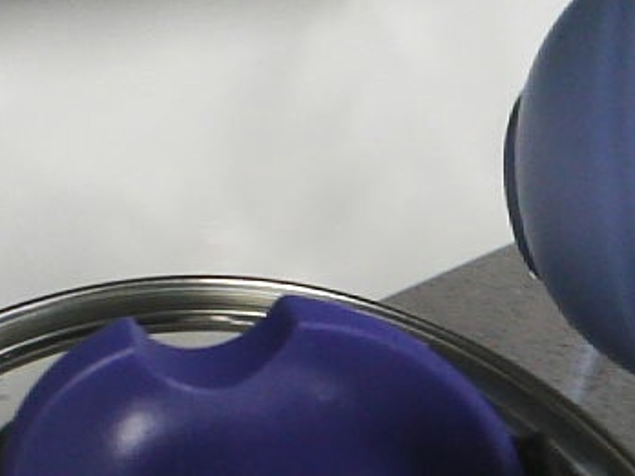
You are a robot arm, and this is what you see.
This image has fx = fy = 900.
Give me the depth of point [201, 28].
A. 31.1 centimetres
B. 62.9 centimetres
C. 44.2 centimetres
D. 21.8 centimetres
C
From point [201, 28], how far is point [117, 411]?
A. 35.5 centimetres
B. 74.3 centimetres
A
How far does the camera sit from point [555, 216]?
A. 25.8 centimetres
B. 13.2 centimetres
A
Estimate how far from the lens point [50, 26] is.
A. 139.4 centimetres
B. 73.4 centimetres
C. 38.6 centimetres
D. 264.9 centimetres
C
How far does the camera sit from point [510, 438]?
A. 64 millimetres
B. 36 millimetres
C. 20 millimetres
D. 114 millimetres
D
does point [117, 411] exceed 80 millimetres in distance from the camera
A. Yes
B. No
A
